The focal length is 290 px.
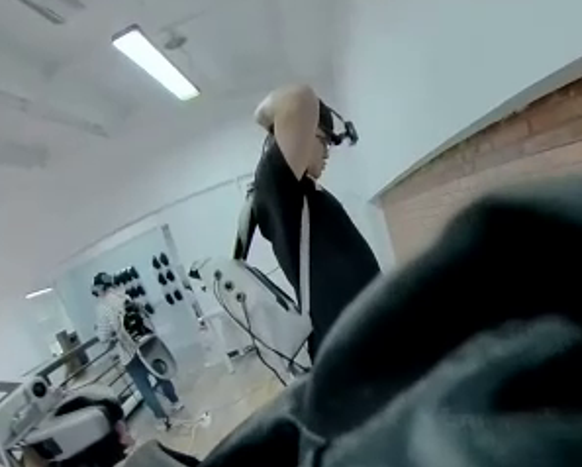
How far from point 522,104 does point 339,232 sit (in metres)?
0.661

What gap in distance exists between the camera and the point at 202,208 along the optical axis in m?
3.888

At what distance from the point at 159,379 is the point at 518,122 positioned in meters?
3.209

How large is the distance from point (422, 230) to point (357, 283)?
1447mm

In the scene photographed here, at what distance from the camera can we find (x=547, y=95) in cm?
62.0

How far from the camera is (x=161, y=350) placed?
2.816m

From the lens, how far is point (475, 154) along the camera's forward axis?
1114mm

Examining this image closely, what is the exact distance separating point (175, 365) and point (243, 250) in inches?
93.60

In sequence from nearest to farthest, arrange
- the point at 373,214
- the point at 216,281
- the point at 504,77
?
1. the point at 504,77
2. the point at 216,281
3. the point at 373,214

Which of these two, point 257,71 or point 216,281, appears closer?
point 216,281

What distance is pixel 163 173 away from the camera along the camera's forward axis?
392.5 cm

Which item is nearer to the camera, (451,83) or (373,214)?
(451,83)

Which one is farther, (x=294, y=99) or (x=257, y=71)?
(x=257, y=71)

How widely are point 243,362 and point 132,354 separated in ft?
4.503

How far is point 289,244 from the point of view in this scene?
3.021ft

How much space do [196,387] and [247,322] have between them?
295.6 cm

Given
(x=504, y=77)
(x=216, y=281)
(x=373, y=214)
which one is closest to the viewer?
(x=504, y=77)

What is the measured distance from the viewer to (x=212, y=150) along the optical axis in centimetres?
383.1

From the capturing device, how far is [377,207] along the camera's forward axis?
11.455 ft

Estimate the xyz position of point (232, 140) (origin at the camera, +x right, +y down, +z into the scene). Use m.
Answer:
(-0.709, -1.094, 3.805)

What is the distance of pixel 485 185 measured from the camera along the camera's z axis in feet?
3.547

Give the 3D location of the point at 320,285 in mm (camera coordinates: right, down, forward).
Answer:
(86, 158, 928)

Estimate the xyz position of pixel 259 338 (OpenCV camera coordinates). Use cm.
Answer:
(-10.6, 30.6, 89.0)
